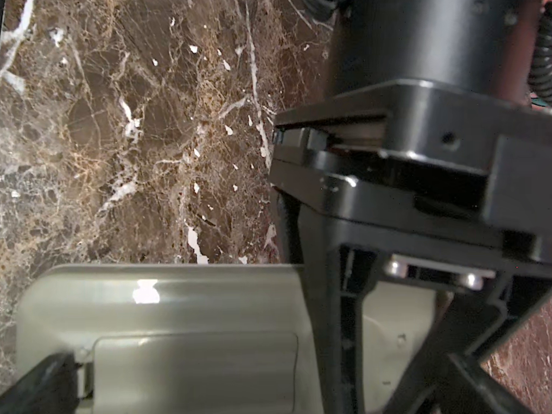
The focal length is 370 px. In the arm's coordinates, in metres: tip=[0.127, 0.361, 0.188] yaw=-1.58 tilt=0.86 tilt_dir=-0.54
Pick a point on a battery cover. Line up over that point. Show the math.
Battery cover: pixel (194, 382)
Where the gripper would land: (235, 369)
Gap right in the image ~ -0.010 m
Gap up in the image ~ -0.002 m
Image right, in the arm's axes = (cos(yaw), sin(yaw)) = (cos(-1.58), sin(-1.58)) = (-0.009, -1.000)
Image up, in the arm's axes = (-sin(yaw), cos(yaw)) = (1.000, -0.009)
Move = gap right * image right + gap up * image up = -0.010 * (-0.009, -1.000) + (-0.002) * (1.000, -0.009) = (-0.002, 0.010) m
Goal = tip + move = (0.127, 0.361) + (-0.002, 0.010) = (0.125, 0.371) m
Distance to move = sqrt((-0.002)**2 + 0.010**2) = 0.010 m
Lined up before moving (within 0.02 m)? 0.010 < 0.02, so yes
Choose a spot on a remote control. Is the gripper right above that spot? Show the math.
Remote control: pixel (178, 309)
Where the gripper would land: (235, 369)
Gap right in the image ~ -0.016 m
Gap up in the image ~ 0.016 m
Image right, in the arm's axes = (cos(yaw), sin(yaw)) = (cos(-1.58), sin(-1.58)) = (-0.009, -1.000)
Image up, in the arm's axes = (-sin(yaw), cos(yaw)) = (1.000, -0.009)
Move = gap right * image right + gap up * image up = -0.016 * (-0.009, -1.000) + 0.016 * (1.000, -0.009) = (0.016, 0.016) m
Goal = tip + move = (0.127, 0.361) + (0.016, 0.016) = (0.143, 0.377) m
Distance to move = sqrt(0.016**2 + 0.016**2) = 0.023 m
Lined up (within 0.02 m)? 0.023 >= 0.02, so no
